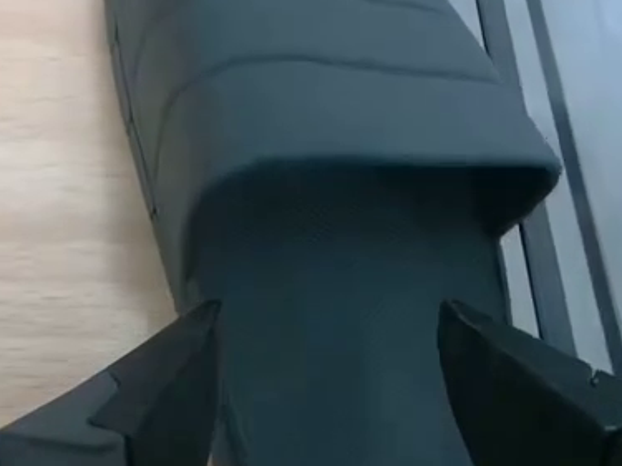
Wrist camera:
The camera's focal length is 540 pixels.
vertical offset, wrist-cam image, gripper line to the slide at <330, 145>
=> up: 0.035 m
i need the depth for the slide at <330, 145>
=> 0.103 m
